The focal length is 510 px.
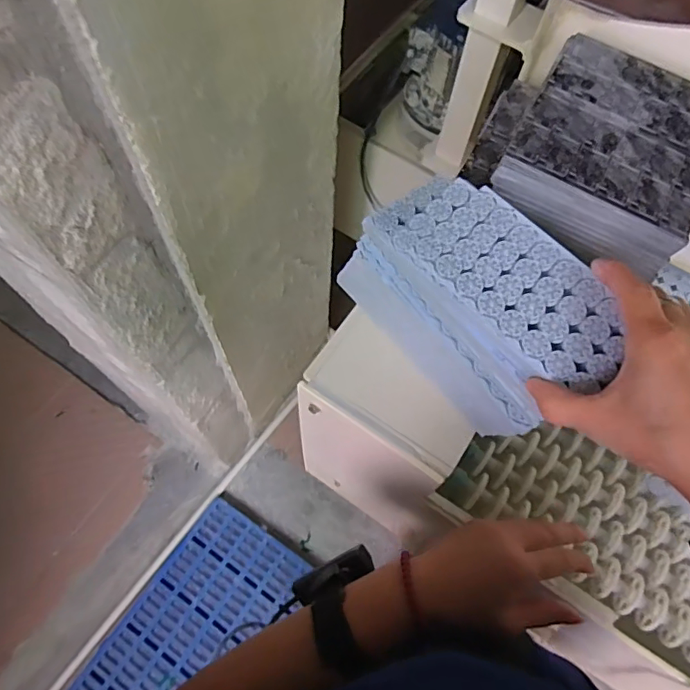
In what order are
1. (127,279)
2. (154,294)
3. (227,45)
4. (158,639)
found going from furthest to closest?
1. (158,639)
2. (154,294)
3. (127,279)
4. (227,45)

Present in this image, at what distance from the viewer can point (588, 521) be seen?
52.7 cm

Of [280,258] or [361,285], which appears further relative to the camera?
[280,258]

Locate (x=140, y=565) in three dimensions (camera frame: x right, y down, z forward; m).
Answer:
(-0.570, 0.613, 1.432)

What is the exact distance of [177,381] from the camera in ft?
2.818

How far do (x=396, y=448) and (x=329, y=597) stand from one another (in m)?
0.129

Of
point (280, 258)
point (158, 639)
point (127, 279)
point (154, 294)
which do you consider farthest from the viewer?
point (158, 639)

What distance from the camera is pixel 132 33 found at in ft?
1.298

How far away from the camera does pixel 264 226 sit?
80.2cm

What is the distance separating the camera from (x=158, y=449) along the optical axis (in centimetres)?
156.5

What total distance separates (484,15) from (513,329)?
17.38 inches

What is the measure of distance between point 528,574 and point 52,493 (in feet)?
5.160

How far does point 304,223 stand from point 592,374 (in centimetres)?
68.2

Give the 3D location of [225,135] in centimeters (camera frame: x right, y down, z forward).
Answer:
(-13.5, -23.6, 57.8)

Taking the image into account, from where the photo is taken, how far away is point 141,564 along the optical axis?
1432 millimetres

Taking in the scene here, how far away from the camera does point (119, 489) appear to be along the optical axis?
5.155 ft

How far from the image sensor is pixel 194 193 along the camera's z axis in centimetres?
58.1

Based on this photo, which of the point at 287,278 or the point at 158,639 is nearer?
the point at 287,278

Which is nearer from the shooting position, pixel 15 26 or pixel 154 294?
pixel 15 26

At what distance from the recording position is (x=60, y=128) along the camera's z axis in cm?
40.2

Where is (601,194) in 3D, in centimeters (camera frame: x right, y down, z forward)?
(18.8, -11.0, 37.8)

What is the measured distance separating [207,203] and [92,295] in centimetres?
17.0

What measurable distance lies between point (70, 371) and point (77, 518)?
459 millimetres
